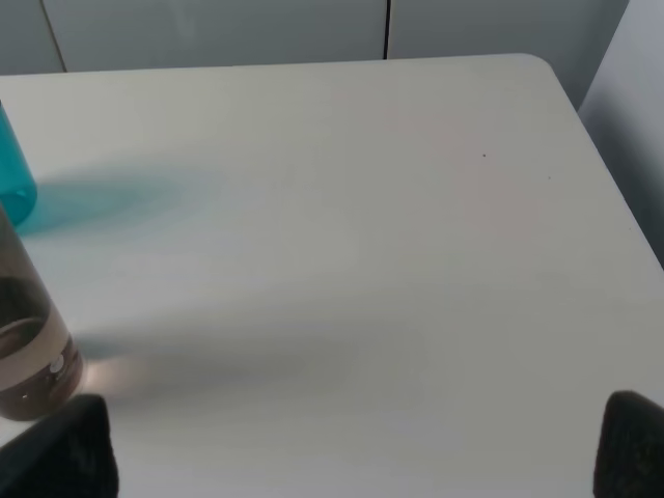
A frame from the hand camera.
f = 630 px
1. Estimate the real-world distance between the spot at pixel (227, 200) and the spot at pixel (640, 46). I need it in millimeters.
484 millimetres
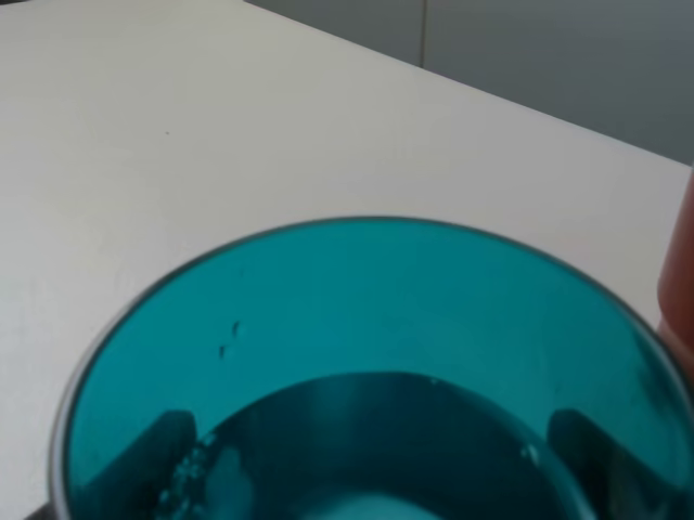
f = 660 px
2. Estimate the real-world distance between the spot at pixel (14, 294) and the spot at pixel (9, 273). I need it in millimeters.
14 millimetres
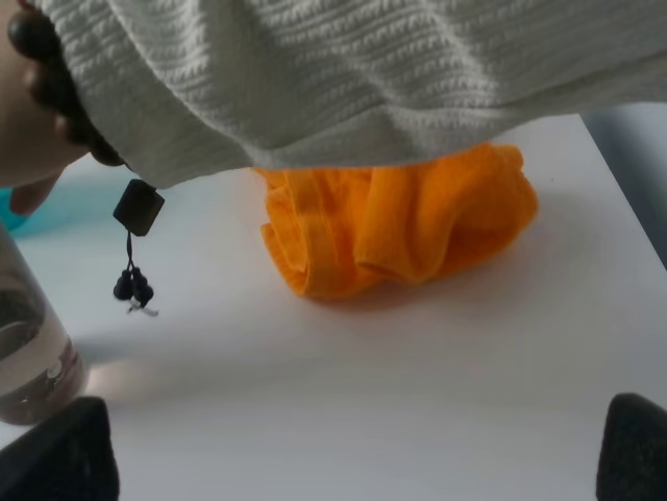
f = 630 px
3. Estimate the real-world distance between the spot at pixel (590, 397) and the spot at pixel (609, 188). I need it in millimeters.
210 millimetres
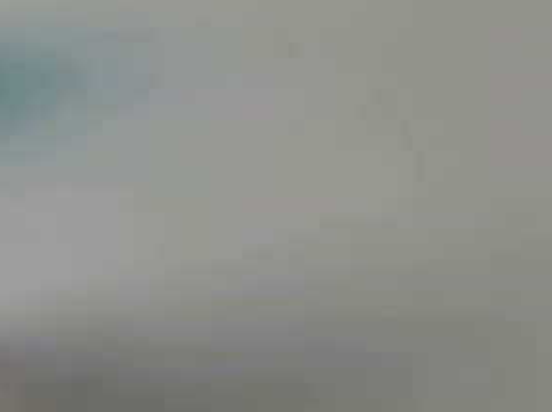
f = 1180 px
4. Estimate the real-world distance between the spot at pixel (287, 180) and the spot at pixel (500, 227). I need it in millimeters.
91 millimetres
